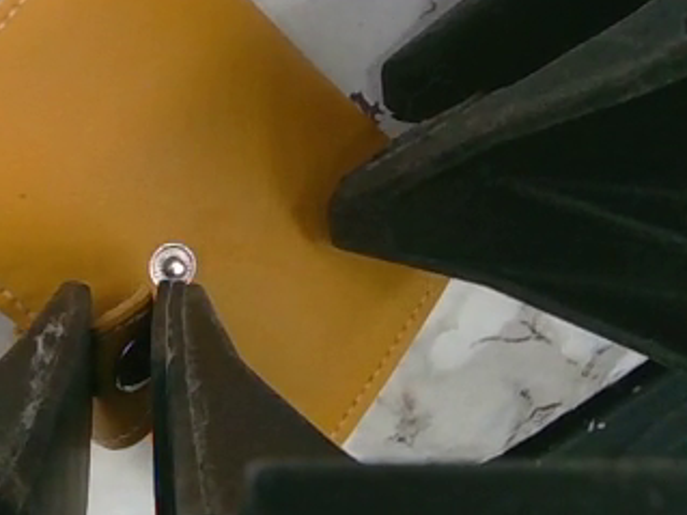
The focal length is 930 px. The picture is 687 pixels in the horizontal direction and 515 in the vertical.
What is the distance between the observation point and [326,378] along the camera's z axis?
0.194 meters

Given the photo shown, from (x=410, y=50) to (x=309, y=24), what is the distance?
0.023 meters

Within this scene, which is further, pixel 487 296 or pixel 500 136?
pixel 487 296

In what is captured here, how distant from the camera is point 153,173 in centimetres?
17.1

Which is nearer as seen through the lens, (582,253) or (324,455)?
(324,455)

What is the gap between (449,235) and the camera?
0.164 metres

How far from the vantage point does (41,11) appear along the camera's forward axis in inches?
6.24

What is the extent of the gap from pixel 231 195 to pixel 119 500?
0.233 feet

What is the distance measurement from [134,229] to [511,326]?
0.338 ft

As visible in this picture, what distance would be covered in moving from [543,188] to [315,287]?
57 millimetres

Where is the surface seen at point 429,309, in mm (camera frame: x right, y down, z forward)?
(17, 11, 208)

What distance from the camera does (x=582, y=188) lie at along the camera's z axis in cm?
14.7

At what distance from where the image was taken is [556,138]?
142 millimetres

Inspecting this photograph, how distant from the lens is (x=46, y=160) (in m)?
0.161

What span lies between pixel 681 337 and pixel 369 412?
3.34 inches

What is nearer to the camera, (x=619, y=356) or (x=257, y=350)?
(x=257, y=350)

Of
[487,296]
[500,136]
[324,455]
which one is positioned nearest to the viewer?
[324,455]

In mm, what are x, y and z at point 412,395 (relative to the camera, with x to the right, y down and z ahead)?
(15, 32, 225)

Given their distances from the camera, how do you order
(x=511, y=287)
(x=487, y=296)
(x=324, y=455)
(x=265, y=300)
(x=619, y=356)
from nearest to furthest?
(x=324, y=455) → (x=511, y=287) → (x=265, y=300) → (x=487, y=296) → (x=619, y=356)

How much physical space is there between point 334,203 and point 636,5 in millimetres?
62

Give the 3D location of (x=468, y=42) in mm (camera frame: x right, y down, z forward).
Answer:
(23, -41, 182)

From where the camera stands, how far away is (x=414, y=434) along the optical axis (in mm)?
228

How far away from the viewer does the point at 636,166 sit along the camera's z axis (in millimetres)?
141
